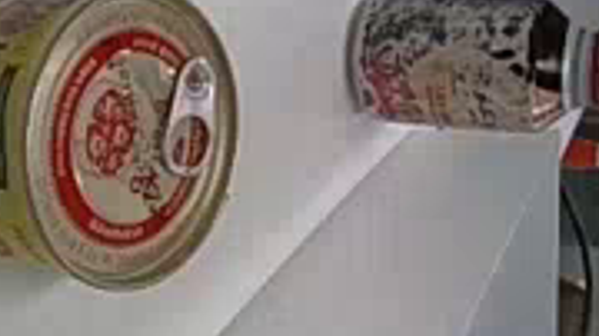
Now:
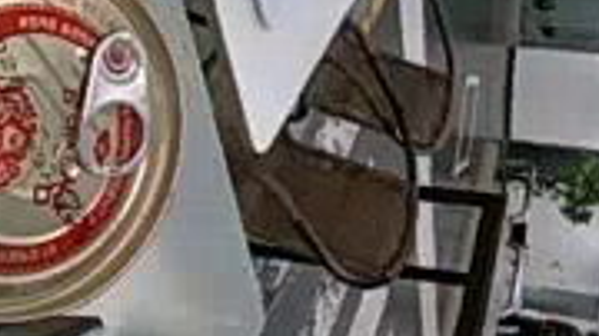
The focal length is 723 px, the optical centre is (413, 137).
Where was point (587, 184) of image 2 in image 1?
out of view
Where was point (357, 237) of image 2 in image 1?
out of view
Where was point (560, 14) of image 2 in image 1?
out of view
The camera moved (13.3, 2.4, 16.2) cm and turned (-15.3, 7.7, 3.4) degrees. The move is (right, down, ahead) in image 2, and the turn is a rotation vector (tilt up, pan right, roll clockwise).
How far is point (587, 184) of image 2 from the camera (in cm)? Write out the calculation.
In image 1: out of view, so can't triangulate
Estimated depth ~ 957.0 cm
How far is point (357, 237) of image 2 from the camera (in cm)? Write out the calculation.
In image 1: out of view, so can't triangulate
Estimated depth ~ 159.3 cm
